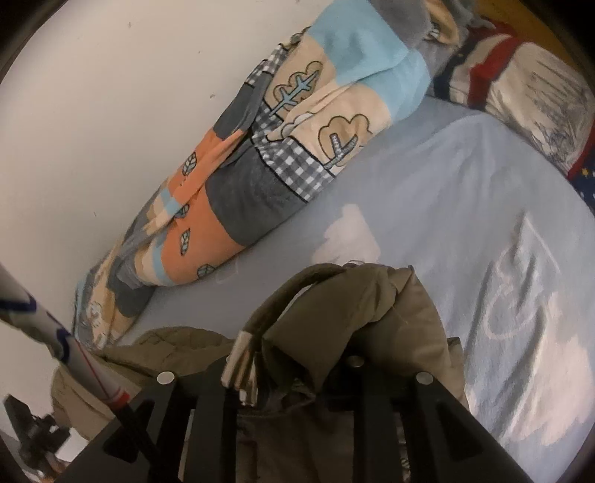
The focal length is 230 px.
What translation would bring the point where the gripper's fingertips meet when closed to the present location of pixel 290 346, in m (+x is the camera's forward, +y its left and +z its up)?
(-0.051, 0.002, 0.004)

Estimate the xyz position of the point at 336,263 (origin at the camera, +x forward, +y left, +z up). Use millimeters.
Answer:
(273, -51, -9)

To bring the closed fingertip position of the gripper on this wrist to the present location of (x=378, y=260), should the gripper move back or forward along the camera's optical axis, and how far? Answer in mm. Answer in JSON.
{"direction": "forward", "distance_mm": 115}

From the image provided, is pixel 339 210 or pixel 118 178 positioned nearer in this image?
pixel 339 210

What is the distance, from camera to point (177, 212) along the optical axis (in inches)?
15.79

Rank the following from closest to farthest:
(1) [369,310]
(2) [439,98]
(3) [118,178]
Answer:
(1) [369,310]
(2) [439,98]
(3) [118,178]

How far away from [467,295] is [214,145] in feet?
1.531

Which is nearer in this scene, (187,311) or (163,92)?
(187,311)

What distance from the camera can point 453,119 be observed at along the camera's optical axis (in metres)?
0.257

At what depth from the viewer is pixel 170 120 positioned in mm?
581

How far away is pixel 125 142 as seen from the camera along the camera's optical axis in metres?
0.570

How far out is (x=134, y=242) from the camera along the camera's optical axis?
16.45 inches

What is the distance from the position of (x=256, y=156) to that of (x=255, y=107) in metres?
0.123

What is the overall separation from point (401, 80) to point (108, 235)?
3.881 feet

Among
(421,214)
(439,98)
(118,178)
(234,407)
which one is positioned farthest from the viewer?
(118,178)

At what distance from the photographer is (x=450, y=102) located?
0.898 ft

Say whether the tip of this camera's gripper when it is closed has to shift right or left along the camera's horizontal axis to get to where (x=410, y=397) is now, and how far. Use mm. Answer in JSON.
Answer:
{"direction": "right", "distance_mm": 40}

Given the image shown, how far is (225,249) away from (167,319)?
0.230m

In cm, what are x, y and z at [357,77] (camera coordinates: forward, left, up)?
(23.3, -8.6, 24.3)

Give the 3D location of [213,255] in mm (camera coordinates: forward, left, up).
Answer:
(356, 132, 0)

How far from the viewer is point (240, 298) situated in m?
0.328

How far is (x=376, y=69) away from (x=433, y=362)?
33.4 centimetres

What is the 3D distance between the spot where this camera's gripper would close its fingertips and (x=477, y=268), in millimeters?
179

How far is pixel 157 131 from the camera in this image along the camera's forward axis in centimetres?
58.9

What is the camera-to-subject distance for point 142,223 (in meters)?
0.457

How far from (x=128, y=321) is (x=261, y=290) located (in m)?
0.470

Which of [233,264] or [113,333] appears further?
[113,333]
